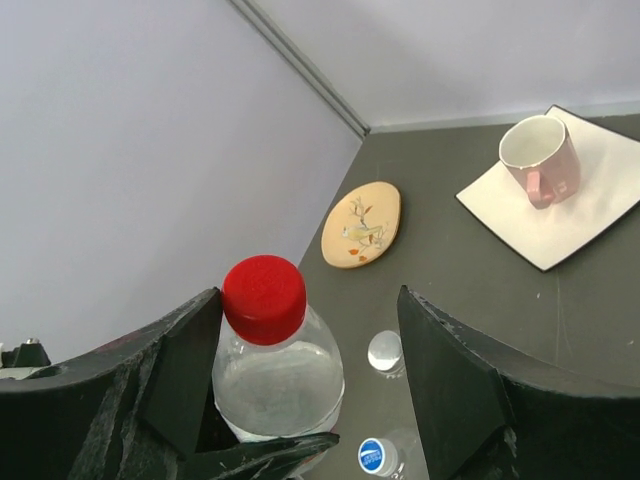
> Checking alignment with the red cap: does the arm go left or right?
Left.
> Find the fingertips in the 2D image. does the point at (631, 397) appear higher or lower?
Lower.
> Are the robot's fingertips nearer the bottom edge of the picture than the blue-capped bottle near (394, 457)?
No.
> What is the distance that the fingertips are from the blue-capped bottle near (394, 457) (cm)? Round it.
28 centimetres.
